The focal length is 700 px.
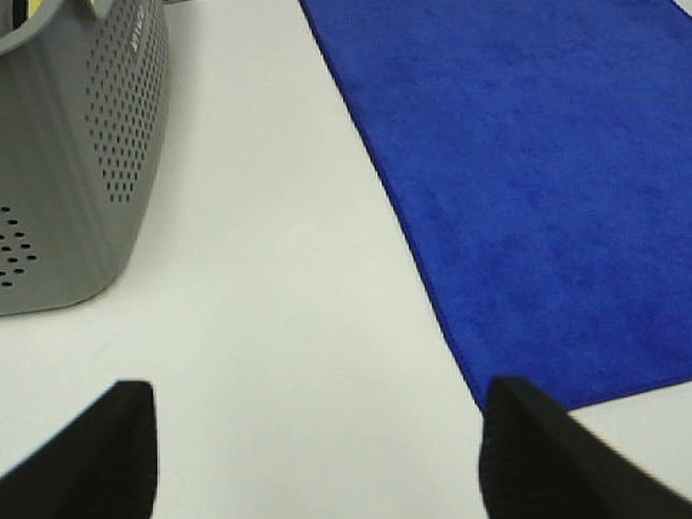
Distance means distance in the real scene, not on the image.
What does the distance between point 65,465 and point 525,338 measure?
1.225 ft

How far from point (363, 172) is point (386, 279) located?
0.103 metres

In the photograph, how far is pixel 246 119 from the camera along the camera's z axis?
0.566 metres

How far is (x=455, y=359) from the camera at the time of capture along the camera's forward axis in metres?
0.423

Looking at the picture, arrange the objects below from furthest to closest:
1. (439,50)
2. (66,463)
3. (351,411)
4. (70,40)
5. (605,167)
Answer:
(439,50) > (605,167) > (351,411) > (70,40) > (66,463)

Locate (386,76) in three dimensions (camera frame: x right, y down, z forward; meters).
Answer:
(0.035, -0.156, 0.600)

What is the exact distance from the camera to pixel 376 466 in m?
0.378

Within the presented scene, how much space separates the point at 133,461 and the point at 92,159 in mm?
316

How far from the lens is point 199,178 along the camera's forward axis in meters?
0.521

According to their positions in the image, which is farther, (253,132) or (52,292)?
(253,132)

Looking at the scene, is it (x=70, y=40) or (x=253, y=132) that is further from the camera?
(x=253, y=132)

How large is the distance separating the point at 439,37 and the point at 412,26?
0.100 ft

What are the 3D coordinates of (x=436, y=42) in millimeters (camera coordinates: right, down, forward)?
(81, -195, 633)

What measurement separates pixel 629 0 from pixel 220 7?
38.8cm

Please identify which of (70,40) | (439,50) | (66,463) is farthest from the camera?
(439,50)

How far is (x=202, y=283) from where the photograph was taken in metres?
0.456

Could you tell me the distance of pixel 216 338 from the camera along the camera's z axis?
1.409ft

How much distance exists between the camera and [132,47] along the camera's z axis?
1.493 ft

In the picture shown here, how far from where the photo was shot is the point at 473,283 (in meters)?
0.457

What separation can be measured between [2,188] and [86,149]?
4.9 centimetres

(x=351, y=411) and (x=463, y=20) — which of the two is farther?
(x=463, y=20)

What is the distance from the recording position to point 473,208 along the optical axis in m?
0.501

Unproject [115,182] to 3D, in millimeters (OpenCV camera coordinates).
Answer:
(-141, -47, 427)
